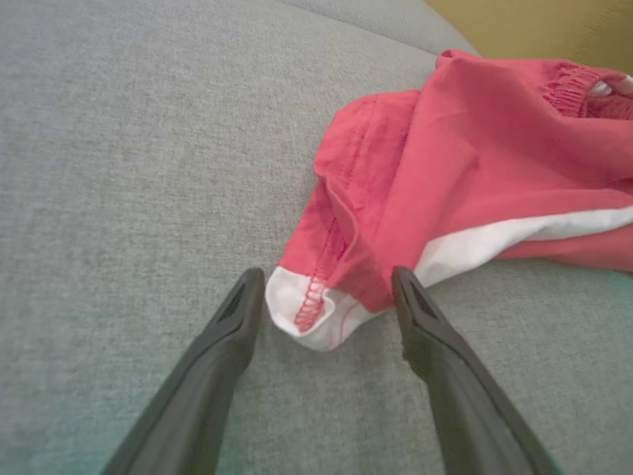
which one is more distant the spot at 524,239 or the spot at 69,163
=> spot at 524,239
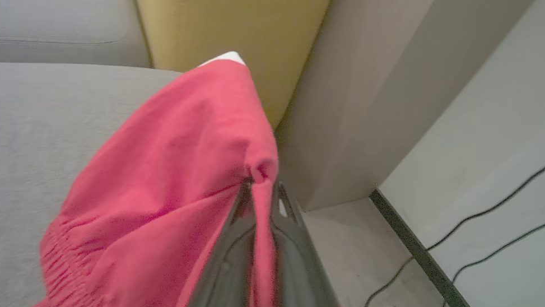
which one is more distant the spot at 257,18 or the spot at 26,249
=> spot at 257,18
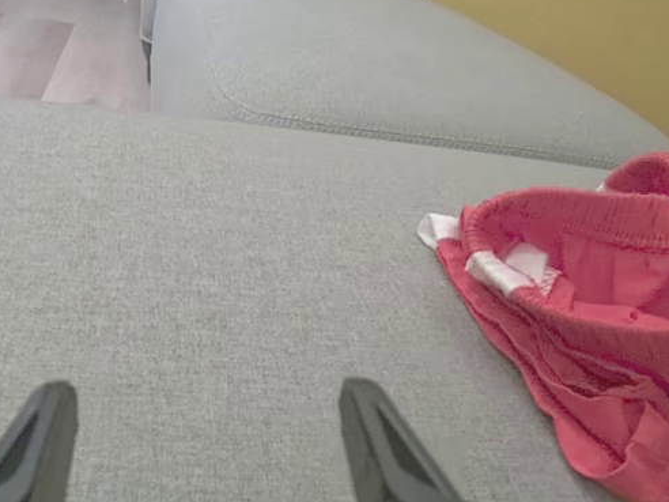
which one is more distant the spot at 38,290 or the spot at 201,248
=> spot at 201,248
